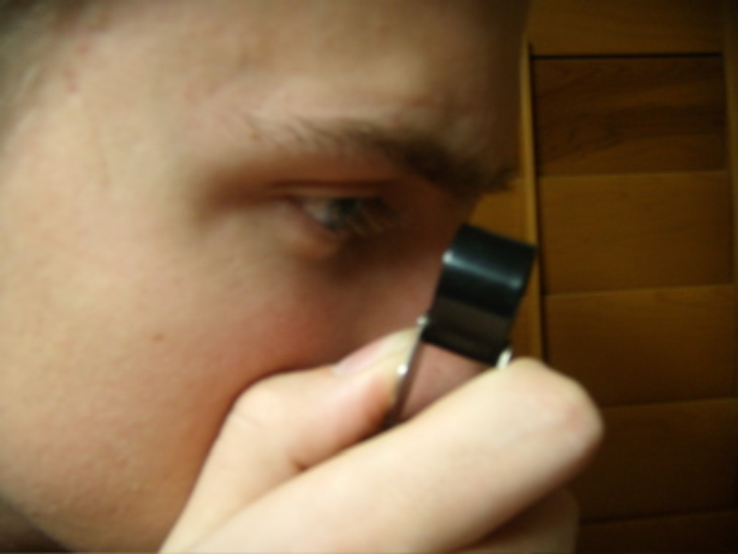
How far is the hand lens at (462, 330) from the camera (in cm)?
15.8
